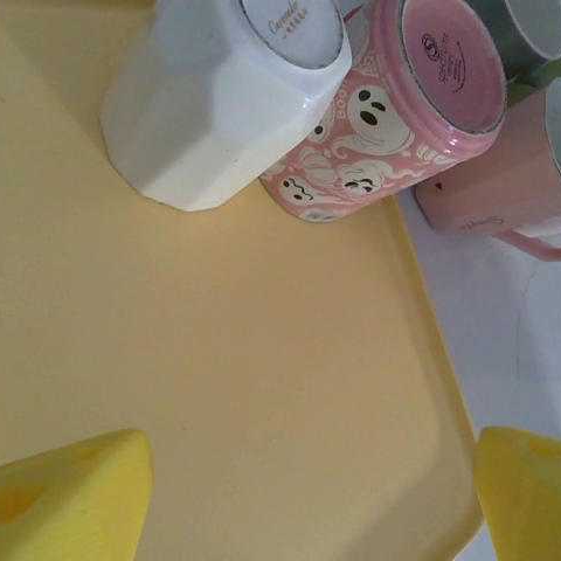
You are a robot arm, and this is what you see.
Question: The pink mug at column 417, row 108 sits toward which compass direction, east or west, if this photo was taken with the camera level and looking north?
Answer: east

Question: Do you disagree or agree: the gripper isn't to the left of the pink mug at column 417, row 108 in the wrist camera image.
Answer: disagree

